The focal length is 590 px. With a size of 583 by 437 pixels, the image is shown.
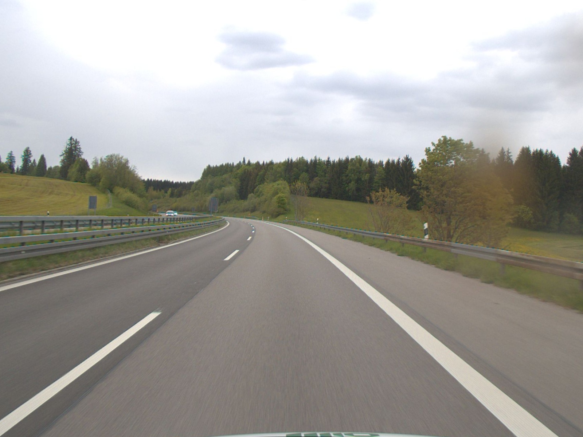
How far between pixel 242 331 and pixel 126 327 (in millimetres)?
1621

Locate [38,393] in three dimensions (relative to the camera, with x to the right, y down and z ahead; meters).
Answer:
(-2.17, 1.43, 5.08)

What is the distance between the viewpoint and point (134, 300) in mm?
10512

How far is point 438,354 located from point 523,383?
1.26 meters

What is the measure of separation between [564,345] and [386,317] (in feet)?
8.64

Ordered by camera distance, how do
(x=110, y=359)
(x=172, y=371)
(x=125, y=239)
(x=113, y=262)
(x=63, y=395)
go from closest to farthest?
(x=63, y=395) < (x=172, y=371) < (x=110, y=359) < (x=113, y=262) < (x=125, y=239)

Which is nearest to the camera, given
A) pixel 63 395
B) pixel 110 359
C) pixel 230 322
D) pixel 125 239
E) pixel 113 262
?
pixel 63 395

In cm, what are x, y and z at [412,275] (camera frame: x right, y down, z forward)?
(314, 141, 1521)

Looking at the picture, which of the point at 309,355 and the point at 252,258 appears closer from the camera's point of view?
the point at 309,355

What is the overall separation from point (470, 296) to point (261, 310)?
4375 mm

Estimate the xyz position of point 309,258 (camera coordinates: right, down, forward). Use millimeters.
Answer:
(654, 1377, 21080)

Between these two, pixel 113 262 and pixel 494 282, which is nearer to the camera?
pixel 494 282

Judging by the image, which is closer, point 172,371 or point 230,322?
point 172,371

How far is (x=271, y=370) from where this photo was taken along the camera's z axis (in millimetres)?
5843

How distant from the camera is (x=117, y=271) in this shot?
633 inches

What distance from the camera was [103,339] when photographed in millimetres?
7301

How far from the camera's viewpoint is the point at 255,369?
19.4 ft

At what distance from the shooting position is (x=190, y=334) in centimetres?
754

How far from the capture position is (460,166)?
3915 centimetres

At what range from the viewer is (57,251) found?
1740 centimetres

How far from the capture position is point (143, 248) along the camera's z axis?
2658 centimetres

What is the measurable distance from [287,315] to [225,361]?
2.91m

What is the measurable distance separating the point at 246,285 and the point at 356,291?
2586mm
